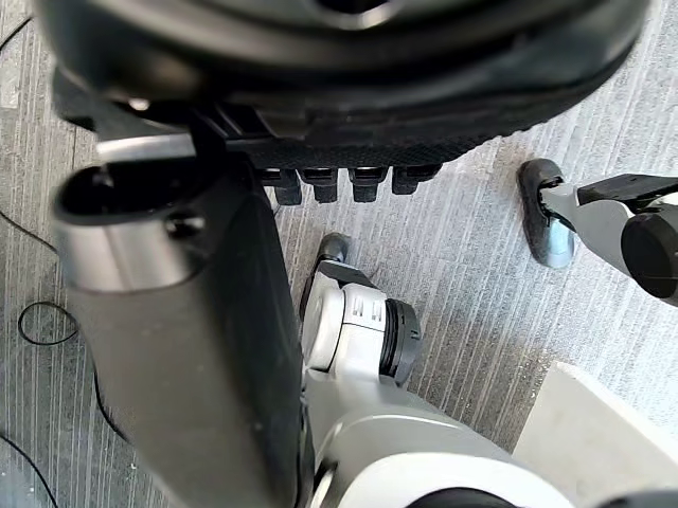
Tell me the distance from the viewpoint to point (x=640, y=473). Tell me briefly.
Around 39.1 centimeters.

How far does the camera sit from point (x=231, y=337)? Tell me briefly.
5.2 centimeters.

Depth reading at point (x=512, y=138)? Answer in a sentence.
The depth is 58.5 centimeters.

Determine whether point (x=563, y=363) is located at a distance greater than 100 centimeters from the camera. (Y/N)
N

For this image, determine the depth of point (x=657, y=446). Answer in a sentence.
The depth is 38.5 centimeters.

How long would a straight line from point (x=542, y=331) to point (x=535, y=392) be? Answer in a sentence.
I get 12.7 centimeters.

